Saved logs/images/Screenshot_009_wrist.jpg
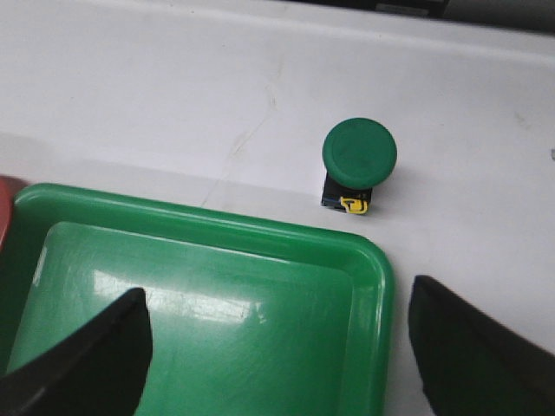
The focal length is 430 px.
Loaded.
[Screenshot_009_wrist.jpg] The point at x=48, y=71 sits 33.5 cm from the camera.
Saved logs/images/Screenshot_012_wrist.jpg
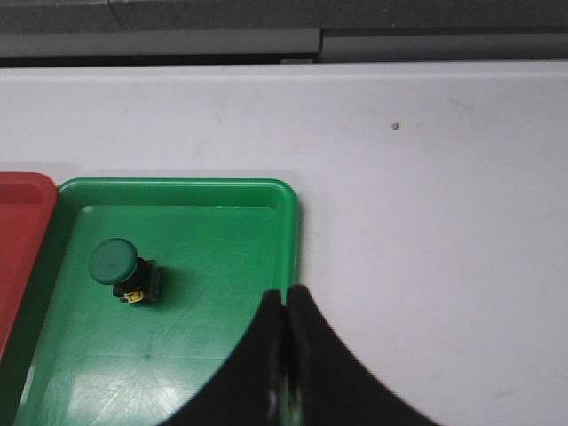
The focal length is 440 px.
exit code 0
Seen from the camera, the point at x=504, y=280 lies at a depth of 39.8 cm.
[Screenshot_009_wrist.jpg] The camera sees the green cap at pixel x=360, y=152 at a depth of 22.7 cm.
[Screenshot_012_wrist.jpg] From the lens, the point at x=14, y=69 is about 56.6 cm away.
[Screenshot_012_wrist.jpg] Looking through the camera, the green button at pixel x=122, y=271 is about 34.2 cm away.
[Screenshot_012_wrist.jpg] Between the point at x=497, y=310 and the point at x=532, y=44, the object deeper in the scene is the point at x=532, y=44.
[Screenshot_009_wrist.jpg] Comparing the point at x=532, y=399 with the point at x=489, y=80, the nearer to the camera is the point at x=532, y=399.
